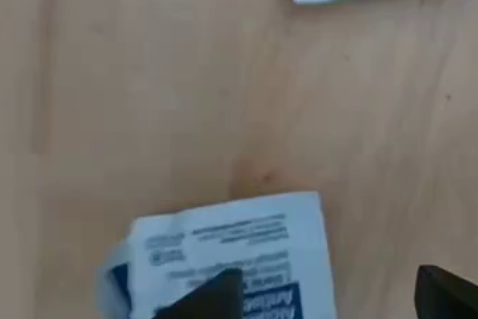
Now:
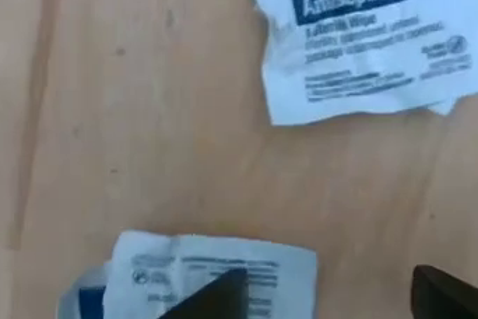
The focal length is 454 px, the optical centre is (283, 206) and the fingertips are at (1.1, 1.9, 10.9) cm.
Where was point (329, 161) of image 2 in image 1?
[348, 49]
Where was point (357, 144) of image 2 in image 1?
[376, 21]
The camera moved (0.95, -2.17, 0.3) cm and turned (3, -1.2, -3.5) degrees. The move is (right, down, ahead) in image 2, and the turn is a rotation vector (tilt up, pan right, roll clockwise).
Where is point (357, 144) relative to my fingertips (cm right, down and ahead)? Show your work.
Same point in image 1: (376, 21)
Lens distortion: small
With the camera's turn undone = (376, 21) rotated by (-3, 1.2, 3.5) degrees = (394, 54)
Shift in y = 54 − 144 = -90 px
Pixels from centre = 54 − 206 = -152 px
Depth = (focal length × move down − pixels from centre × move ahead) ÷ shift = (454 × (-2.17) − (-152) × 0.3) ÷ (-90) = (-985.18 − (-45.6)) ÷ (-90) = -939.58 ÷ (-90) = 10.4 cm
Right of the camera = (x − centre x) × depth ÷ focal length = (357 − 283) × 10.4 ÷ 454 = 1.7 cm
Down from the camera = (y − centre y) × depth ÷ focal length = (144 − 206) × 10.4 ÷ 454 = -1.4 cm
Offset = (right, down, depth) − fingertips = (1.7, -1.4, 10.4) − (1.1, 1.9, 10.9) = (0.6, -3.3, -0.5) cm
Would the fingertips close on that exact spot? no
